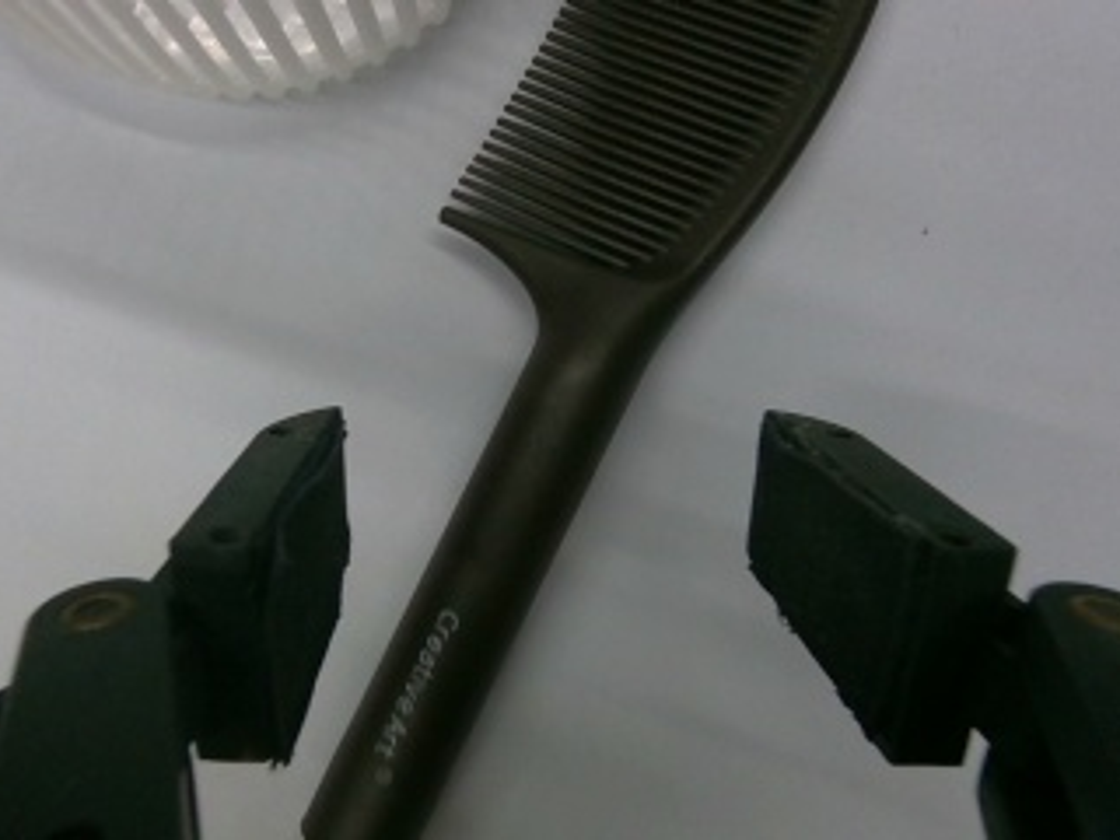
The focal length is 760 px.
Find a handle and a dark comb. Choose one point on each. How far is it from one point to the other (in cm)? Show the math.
Handle: pixel (596, 337), depth ≈ 12.8 cm
Dark comb: pixel (652, 131), depth ≈ 13.6 cm
Offset across the image ≈ 4.0 cm
Depth offset = 13.6 - 12.8 = 0.8 cm
Straight-line distance = √(offset across the image² + depth offset²) = √(4.0² + 0.8²) = 4.1 cm
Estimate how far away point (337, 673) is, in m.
0.139
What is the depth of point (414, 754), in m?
0.120
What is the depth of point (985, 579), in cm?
6.8
